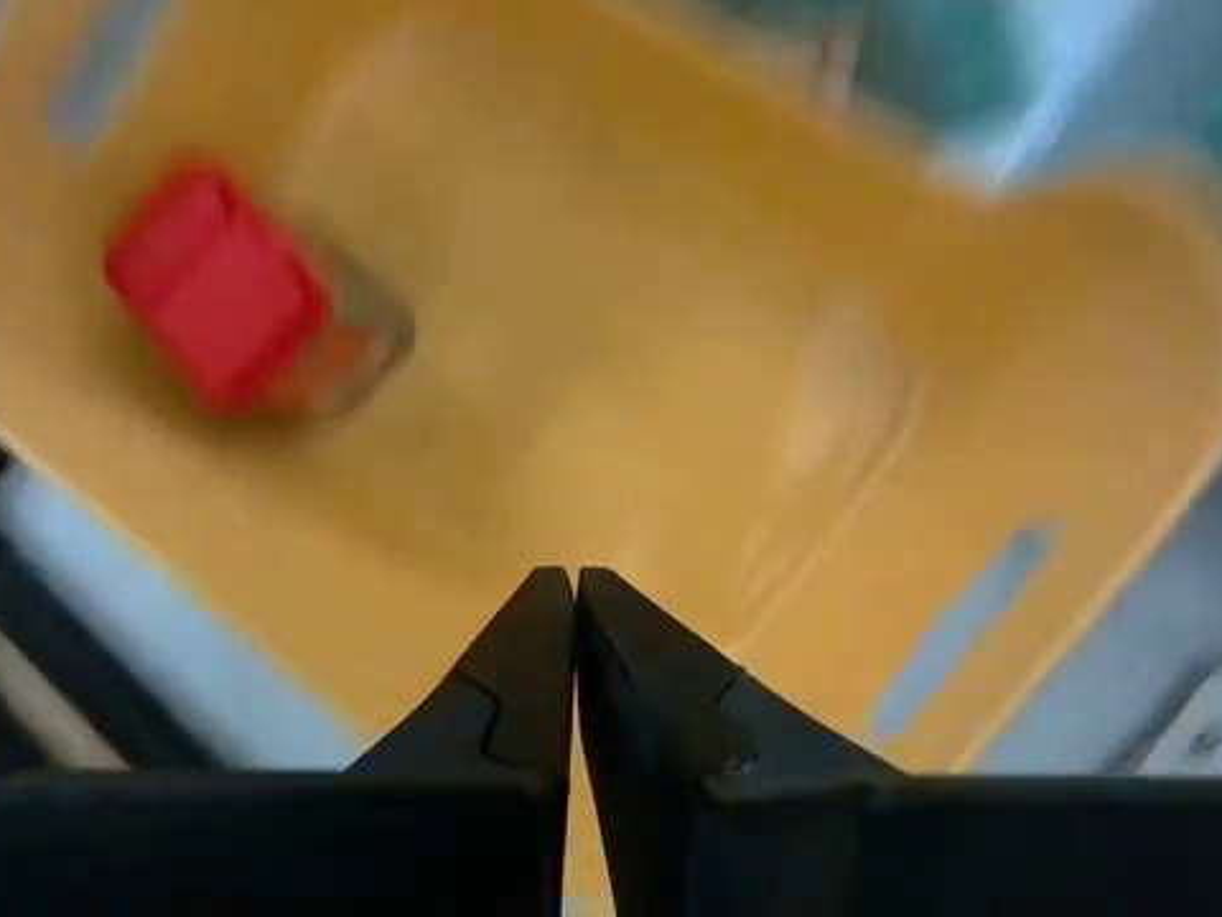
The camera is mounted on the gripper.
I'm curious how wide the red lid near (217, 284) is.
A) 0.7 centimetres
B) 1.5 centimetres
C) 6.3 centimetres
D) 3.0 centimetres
C)
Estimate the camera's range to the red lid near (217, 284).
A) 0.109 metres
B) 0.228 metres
B)
